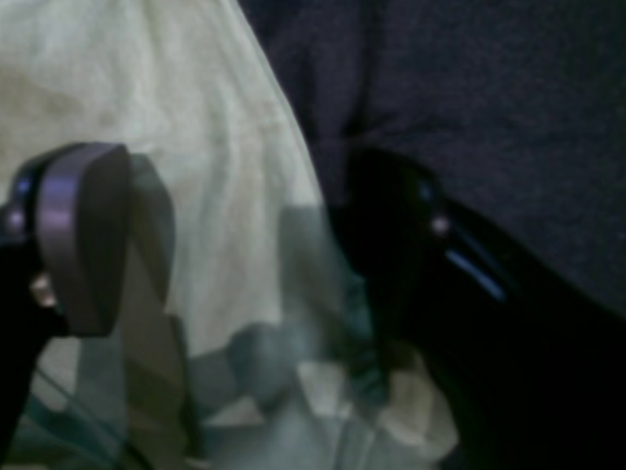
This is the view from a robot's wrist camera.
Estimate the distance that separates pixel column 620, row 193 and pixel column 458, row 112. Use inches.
The distance is about 1.7 in.

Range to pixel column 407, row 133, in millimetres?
It's roughly 123 mm from the lens.

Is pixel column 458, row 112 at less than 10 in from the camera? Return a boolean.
true

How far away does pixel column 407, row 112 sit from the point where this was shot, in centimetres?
About 12.2 cm from the camera.

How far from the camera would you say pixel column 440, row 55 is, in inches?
Roughly 4.8 in from the viewpoint.

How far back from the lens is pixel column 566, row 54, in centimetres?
Estimated at 12.2 cm.

